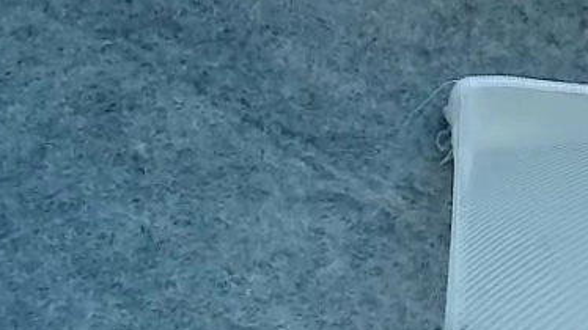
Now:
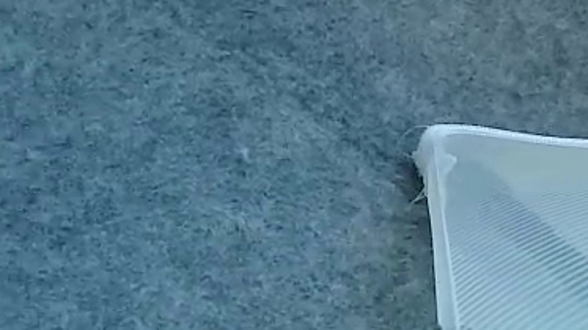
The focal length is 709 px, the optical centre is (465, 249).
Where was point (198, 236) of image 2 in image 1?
[102, 242]
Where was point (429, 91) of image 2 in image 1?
[332, 58]
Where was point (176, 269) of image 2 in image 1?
[83, 280]
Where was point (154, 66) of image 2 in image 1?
[33, 66]
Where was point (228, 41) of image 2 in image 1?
[109, 29]
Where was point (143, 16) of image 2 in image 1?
[15, 13]
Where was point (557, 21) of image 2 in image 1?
out of view
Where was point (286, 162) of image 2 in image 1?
[187, 152]
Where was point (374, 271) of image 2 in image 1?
[294, 256]
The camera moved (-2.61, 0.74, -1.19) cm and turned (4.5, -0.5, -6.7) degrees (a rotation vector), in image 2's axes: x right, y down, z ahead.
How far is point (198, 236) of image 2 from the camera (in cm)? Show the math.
In image 1: (102, 242)
Lens distortion: small
Corrected for the turn = (102, 242) rotated by (-4.5, 0.5, 6.7) degrees = (110, 256)
Parallax in x = 110 − 198 = -88 px
Pixels from centre = 110 − 465 = -355 px
Depth = (focal length × move right − pixels from centre × move ahead) / parallax = (709 × (-2.61) − (-355) × (-1.19)) / (-88) = (-1850.49 − 422.45) / (-88) = -2272.94 / (-88) = 25.8 cm
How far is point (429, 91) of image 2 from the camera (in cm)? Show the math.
In image 1: (332, 58)
Lens distortion: small
Corrected for the turn = (332, 58) rotated by (-4.5, 0.5, 6.7) degrees = (360, 103)
Parallax in x = 360 − 429 = -69 px
Pixels from centre = 360 − 465 = -105 px
Depth = (focal length × move right − pixels from centre × move ahead) / parallax = (709 × (-2.61) − (-105) × (-1.19)) / (-69) = (-1850.49 − 124.95) / (-69) = -1975.44 / (-69) = 28.6 cm
